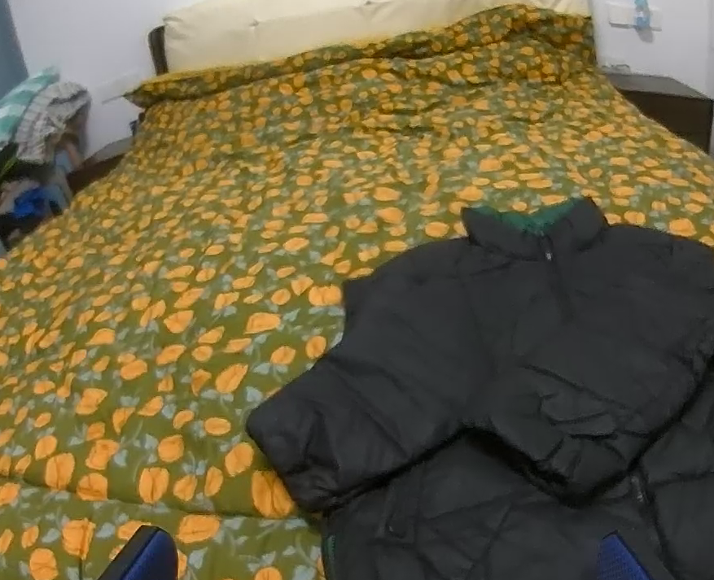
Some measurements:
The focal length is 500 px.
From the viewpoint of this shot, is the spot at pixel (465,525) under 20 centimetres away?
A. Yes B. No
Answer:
B
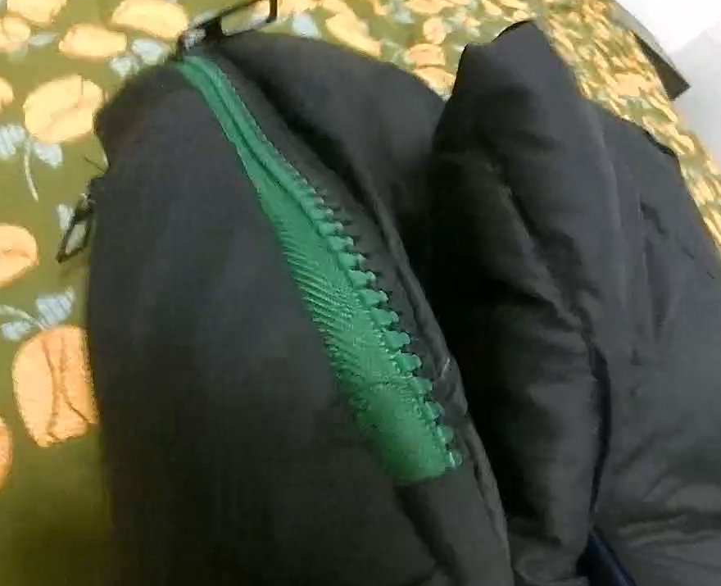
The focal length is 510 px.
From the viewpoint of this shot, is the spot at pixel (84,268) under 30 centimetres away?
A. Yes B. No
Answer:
A
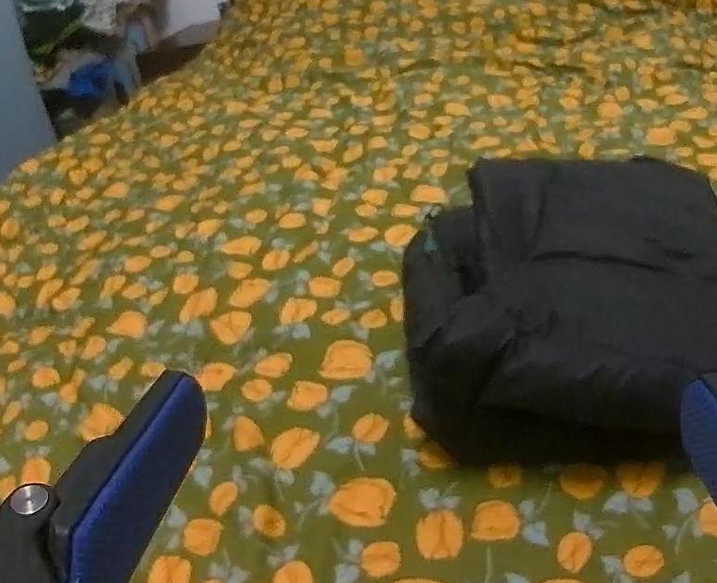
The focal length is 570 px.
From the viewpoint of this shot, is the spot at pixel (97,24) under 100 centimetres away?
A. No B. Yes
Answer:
A
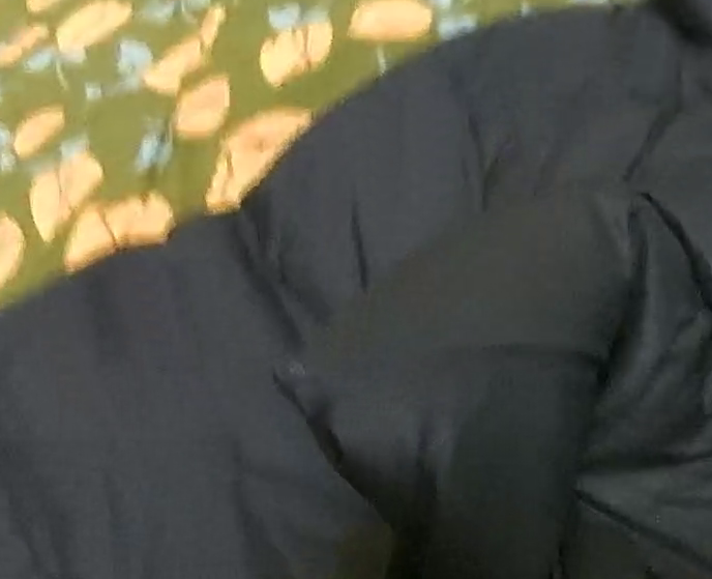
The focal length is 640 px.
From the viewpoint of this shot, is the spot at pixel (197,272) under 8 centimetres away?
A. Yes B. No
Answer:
B
